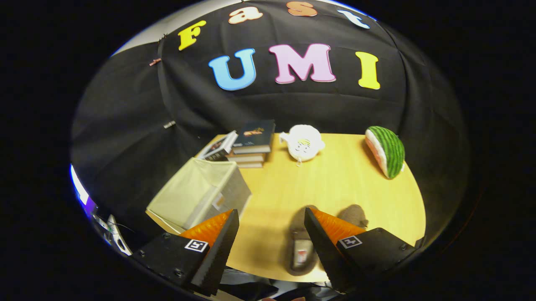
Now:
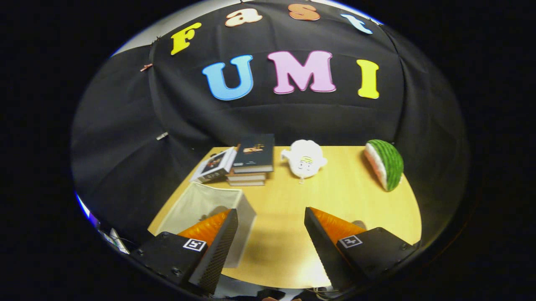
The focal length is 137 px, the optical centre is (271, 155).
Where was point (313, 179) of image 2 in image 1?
[311, 163]
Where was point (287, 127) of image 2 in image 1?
[288, 115]
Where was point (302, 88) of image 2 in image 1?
[303, 77]
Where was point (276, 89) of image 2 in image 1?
[278, 79]
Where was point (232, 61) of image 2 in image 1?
[236, 54]
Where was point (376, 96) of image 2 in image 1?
[377, 87]
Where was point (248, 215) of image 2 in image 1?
[241, 191]
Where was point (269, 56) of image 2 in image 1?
[270, 49]
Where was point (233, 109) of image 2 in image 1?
[237, 98]
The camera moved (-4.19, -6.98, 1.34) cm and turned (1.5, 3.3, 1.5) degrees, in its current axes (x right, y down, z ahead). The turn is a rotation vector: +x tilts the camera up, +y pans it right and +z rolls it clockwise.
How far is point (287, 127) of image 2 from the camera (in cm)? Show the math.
In image 1: (288, 115)
Lens distortion: too large to triangulate
Depth by eye ≈ 84.1 cm
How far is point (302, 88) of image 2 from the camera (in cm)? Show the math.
In image 1: (303, 77)
Lens distortion: too large to triangulate
Depth by eye ≈ 67.8 cm
